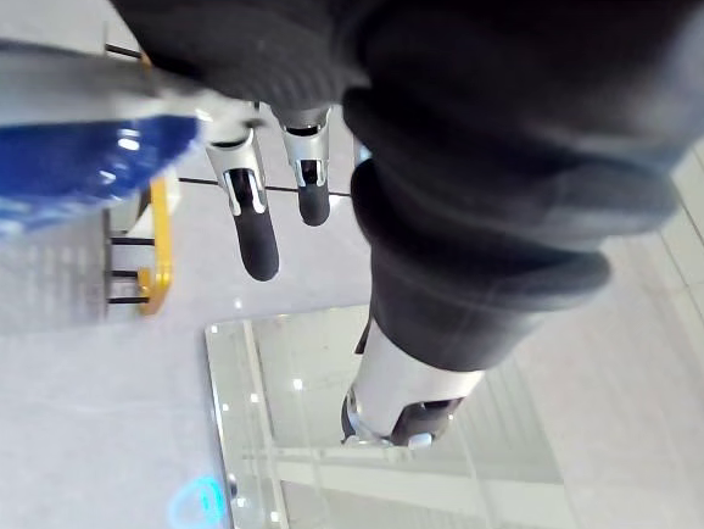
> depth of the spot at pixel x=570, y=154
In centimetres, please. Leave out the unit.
5.3
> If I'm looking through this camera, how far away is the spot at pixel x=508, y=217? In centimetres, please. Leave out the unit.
6.8
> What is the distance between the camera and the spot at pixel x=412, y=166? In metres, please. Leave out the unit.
0.073
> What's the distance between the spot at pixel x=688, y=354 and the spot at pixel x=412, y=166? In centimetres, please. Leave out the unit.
140.4
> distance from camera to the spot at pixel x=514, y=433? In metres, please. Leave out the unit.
0.653
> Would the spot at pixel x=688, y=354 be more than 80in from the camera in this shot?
No.
